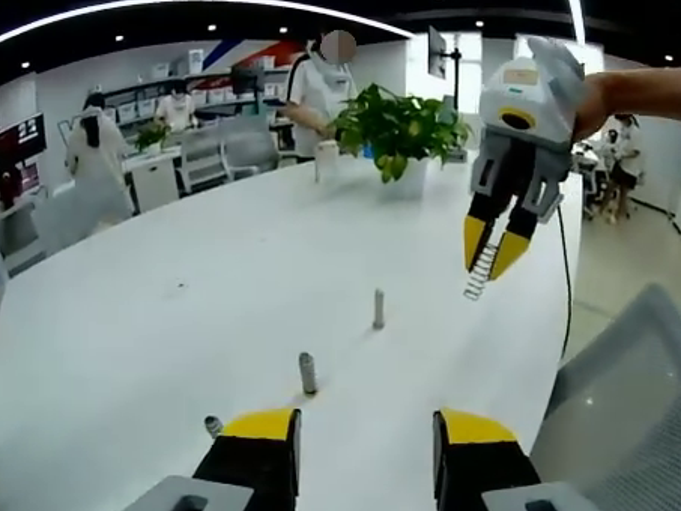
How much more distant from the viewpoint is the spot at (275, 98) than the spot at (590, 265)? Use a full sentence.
The depth of the spot at (275, 98) minus the depth of the spot at (590, 265) comes out to 3.25m.

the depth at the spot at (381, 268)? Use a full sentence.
The camera is separated from the spot at (381, 268) by 0.56m.

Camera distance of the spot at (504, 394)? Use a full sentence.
Looking through the camera, the spot at (504, 394) is about 0.30m away.

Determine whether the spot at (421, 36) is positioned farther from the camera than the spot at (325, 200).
yes

